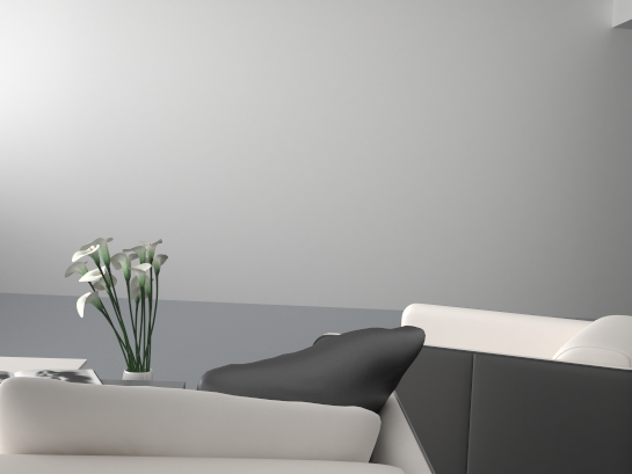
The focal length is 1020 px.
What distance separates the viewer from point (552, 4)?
7631 mm

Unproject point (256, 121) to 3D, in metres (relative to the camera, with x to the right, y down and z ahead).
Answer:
(-0.44, -0.88, 7.72)

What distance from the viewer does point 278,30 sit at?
7662 mm

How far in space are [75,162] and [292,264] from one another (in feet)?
5.81

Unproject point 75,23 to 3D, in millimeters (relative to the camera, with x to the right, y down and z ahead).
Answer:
(-1773, -1587, 7671)

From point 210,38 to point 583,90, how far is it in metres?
2.88

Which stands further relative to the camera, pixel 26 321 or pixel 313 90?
pixel 313 90

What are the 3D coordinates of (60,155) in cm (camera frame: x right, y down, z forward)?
(-187, -61, 775)

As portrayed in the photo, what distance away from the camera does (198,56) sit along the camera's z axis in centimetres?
768

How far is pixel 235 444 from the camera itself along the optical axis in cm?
155

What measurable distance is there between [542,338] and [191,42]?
5.02m

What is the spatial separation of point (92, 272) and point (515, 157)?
455 centimetres

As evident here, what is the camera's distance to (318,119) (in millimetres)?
7715

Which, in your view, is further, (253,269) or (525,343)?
(253,269)

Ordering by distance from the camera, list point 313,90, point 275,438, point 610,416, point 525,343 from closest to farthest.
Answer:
point 275,438 < point 610,416 < point 525,343 < point 313,90

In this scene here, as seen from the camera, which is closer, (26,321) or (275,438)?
(275,438)

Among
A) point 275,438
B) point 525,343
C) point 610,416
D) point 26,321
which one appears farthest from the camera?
point 26,321

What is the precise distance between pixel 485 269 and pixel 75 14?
362 centimetres

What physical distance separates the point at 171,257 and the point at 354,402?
5998 mm

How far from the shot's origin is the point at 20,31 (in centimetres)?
768

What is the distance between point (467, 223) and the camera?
777 centimetres

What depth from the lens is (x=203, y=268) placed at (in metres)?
7.81

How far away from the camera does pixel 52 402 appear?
58.8 inches
